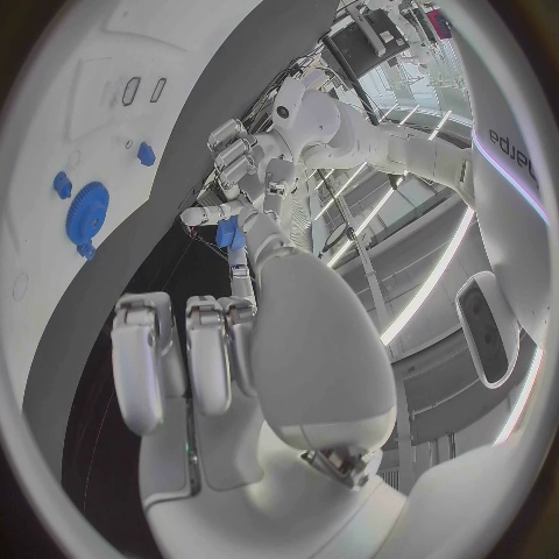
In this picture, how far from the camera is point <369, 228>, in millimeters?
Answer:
Approximately 3310 millimeters.
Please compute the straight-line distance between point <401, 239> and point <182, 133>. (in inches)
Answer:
Straight line: 150 inches.
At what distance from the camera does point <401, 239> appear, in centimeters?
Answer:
Estimated at 267 centimeters.
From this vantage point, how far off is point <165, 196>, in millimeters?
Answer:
Depth: 328 millimeters.
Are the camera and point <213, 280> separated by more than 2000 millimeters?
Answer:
Nope.
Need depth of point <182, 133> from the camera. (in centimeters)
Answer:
Somewhere near 20 centimeters.
